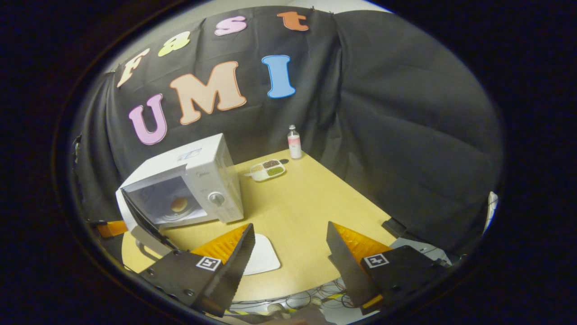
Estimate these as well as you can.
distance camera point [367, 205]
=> 0.388 meters
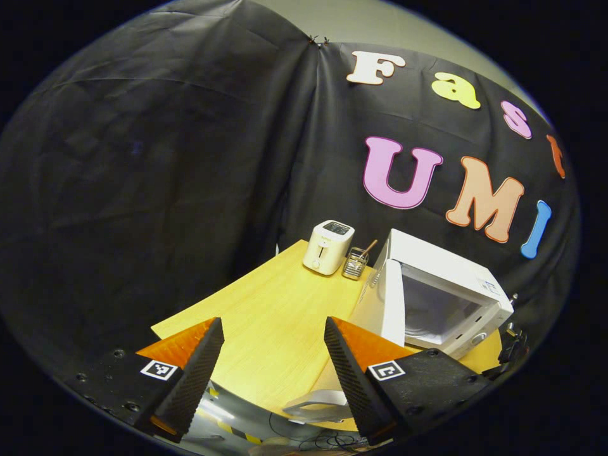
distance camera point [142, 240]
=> 0.389 meters
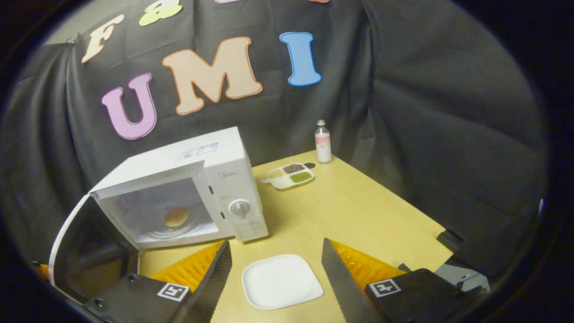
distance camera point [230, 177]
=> 0.317 meters
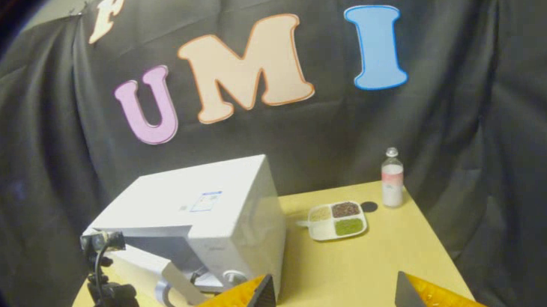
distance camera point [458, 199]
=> 0.670 meters
